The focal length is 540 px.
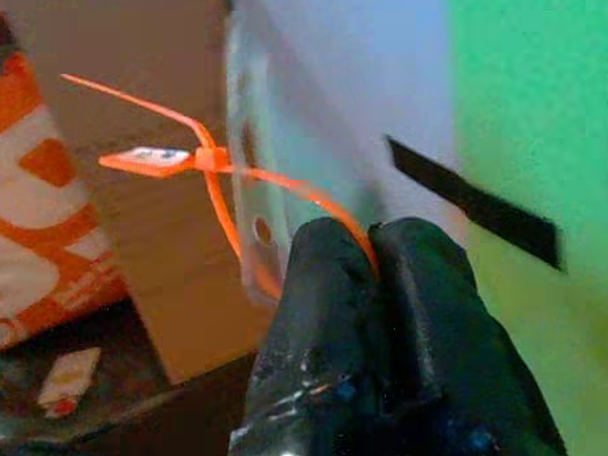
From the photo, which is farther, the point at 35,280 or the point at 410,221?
the point at 35,280

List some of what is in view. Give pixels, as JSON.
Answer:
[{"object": "key tag", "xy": [220, 168]}]

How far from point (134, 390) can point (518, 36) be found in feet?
1.772

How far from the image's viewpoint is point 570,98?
140mm

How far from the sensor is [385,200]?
300 millimetres

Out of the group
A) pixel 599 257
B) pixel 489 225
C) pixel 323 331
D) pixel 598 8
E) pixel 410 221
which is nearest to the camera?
pixel 323 331

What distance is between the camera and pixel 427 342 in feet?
0.209

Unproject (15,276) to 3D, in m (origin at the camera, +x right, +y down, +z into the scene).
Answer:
(-0.353, 0.059, 0.666)

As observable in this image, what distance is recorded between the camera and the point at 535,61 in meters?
0.147

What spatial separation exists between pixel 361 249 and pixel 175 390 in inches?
20.70

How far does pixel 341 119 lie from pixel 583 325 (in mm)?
192

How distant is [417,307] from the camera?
0.224 feet

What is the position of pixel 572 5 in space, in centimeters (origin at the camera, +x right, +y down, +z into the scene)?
(6.8, -5.6, 12.7)

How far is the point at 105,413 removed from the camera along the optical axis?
1.839 feet

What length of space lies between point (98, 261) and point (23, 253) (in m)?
0.086

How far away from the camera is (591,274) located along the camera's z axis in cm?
15.9

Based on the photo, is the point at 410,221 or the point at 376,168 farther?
the point at 376,168

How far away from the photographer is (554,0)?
0.432 ft
